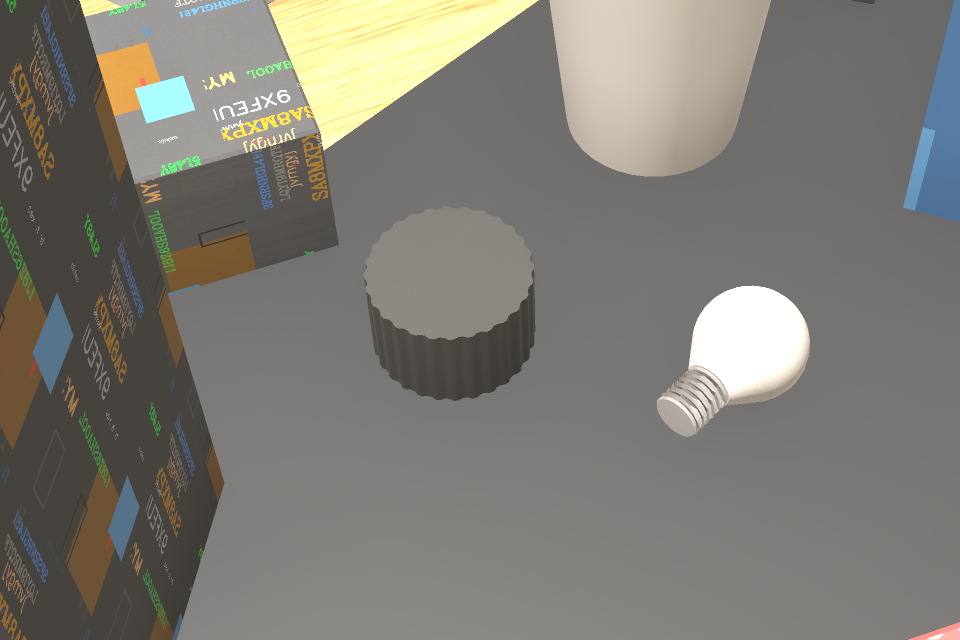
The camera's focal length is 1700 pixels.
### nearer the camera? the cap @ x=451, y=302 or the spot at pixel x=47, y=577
the spot at pixel x=47, y=577

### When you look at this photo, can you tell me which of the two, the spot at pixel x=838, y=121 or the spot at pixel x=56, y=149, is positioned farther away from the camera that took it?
the spot at pixel x=838, y=121

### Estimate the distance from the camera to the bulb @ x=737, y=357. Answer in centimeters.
38.5 cm

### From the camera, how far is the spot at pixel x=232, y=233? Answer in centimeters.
42.0 cm

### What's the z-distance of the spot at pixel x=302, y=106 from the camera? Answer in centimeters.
40.8 cm

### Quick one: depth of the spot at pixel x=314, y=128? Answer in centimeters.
40.3 cm

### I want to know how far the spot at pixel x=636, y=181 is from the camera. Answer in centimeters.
44.8 cm

